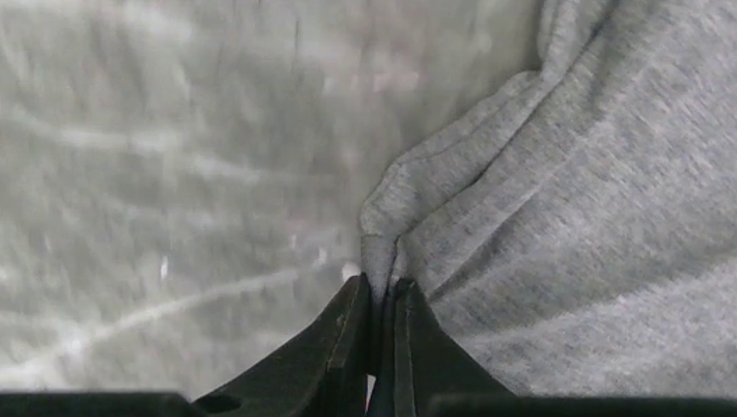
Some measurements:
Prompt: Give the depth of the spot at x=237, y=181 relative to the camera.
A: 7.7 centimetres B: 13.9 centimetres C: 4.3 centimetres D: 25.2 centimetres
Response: B

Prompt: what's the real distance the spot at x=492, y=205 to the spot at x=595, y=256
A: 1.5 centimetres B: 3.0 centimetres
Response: B

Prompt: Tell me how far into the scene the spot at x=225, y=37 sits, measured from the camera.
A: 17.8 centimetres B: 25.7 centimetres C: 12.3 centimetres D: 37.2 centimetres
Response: C

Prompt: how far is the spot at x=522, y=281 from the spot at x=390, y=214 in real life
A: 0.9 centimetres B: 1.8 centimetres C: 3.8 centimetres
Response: C

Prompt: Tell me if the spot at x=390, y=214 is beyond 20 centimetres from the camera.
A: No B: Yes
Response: A

